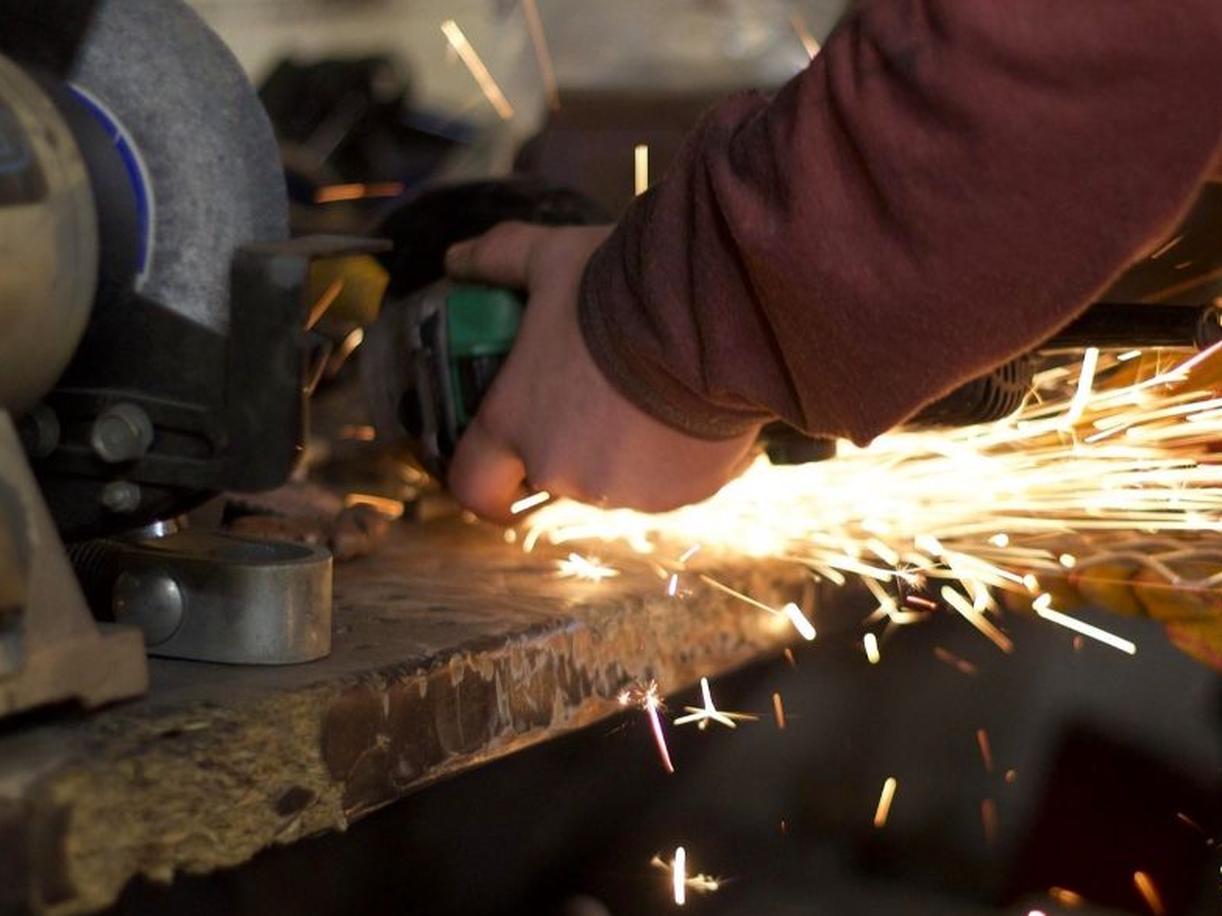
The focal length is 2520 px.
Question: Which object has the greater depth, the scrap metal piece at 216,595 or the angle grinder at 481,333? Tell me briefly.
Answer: That's the angle grinder.

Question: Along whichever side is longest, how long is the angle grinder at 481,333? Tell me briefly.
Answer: around 294 mm

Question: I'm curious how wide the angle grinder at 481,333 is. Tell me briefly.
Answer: It measures about 113 mm.

